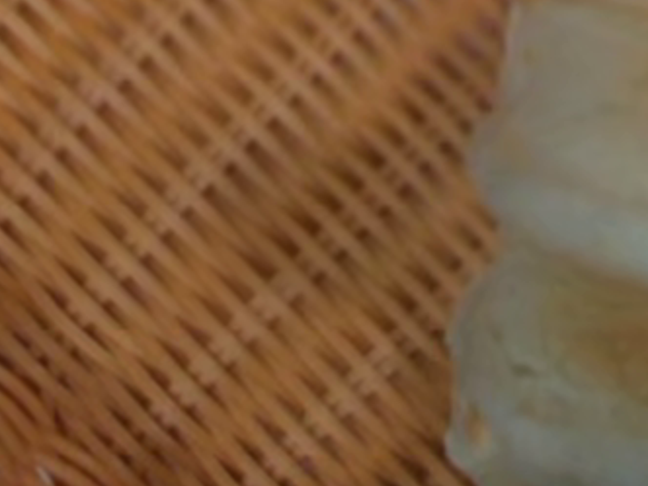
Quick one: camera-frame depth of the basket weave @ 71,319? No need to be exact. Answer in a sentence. From the viewpoint of this photo, the basket weave @ 71,319 is 226 millimetres away.
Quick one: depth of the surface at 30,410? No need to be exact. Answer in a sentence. From the viewpoint of this photo, the surface at 30,410 is 220 millimetres away.
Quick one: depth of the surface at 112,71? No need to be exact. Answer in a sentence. From the viewpoint of this photo, the surface at 112,71 is 229 millimetres away.
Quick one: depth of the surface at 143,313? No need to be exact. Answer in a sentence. From the viewpoint of this photo, the surface at 143,313 is 226 millimetres away.
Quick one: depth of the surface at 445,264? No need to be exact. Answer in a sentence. From the viewpoint of this photo, the surface at 445,264 is 228 millimetres away.
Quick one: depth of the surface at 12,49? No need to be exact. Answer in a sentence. From the viewpoint of this photo, the surface at 12,49 is 229 millimetres away.
